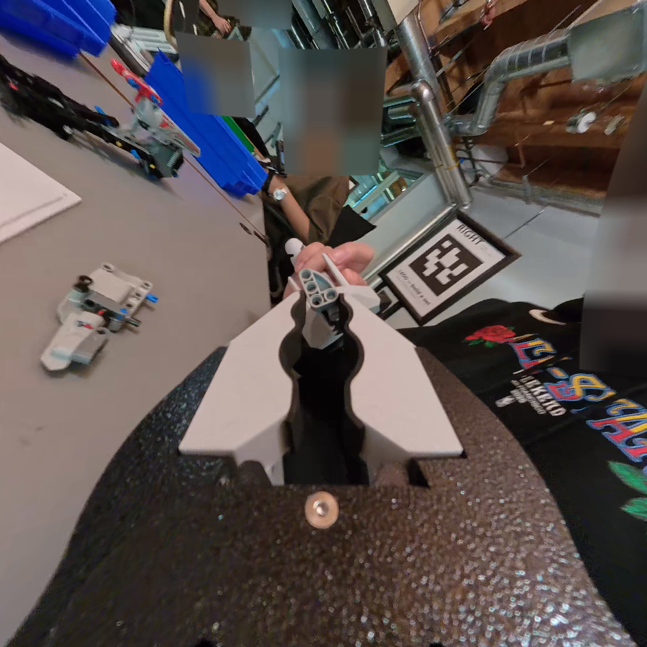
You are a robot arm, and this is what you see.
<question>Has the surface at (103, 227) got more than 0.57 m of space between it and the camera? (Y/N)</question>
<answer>N</answer>
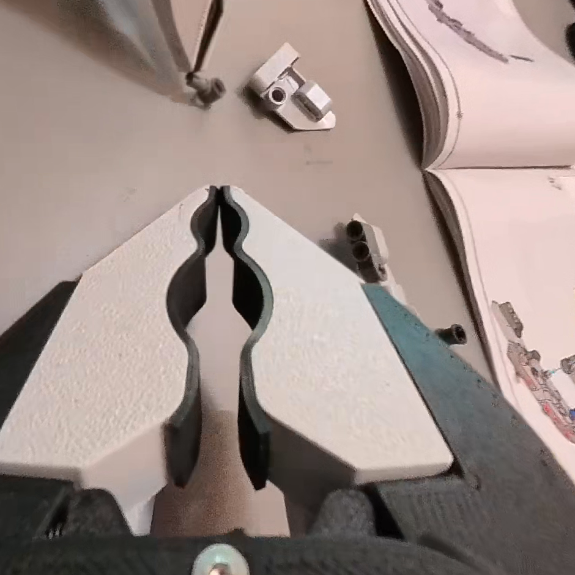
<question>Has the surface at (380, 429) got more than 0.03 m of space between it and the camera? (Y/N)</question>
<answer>Y</answer>
